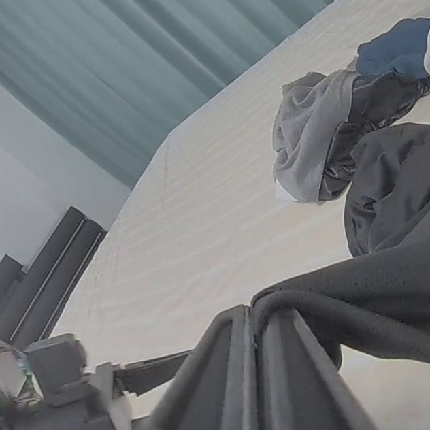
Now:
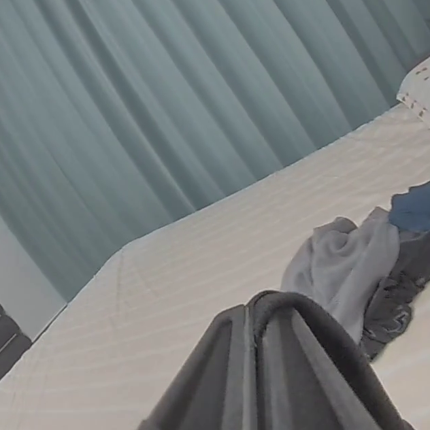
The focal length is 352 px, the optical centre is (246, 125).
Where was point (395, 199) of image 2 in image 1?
[361, 48]
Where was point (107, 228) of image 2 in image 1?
[155, 120]
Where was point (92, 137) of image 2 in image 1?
[118, 42]
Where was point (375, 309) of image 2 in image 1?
[335, 151]
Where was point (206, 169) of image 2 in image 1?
[227, 45]
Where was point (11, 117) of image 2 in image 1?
[42, 45]
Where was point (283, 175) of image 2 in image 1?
[293, 38]
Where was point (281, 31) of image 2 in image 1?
out of view
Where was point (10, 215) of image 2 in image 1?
[69, 132]
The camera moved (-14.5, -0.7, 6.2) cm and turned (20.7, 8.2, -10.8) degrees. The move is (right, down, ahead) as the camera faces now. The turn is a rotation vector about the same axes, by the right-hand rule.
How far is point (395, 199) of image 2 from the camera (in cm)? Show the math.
Same point in image 1: (361, 48)
Lens distortion: too large to triangulate
Estimated depth: about 58.9 cm
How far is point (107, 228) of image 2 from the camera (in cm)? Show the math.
Same point in image 1: (155, 120)
Lens distortion: too large to triangulate
Estimated depth: about 217.7 cm
